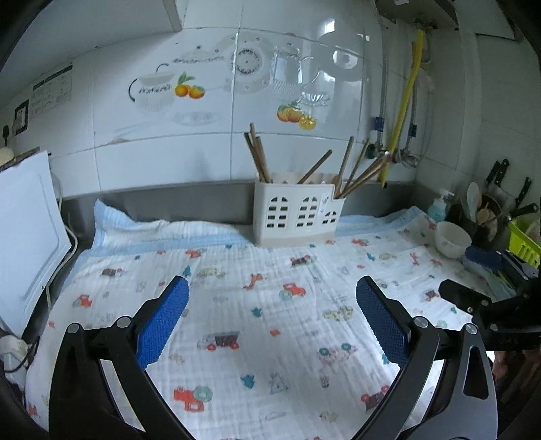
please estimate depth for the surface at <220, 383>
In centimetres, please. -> Its depth is about 17.8 centimetres.
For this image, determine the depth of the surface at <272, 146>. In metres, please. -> It's about 0.454 metres away.
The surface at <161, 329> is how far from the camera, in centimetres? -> It's roughly 7.2 centimetres from the lens.
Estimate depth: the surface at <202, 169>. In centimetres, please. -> The camera is 43.2 centimetres from the surface at <202, 169>.
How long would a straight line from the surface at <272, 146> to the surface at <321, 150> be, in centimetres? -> Approximately 12.6 centimetres.
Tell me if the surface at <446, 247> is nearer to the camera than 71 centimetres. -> Yes.
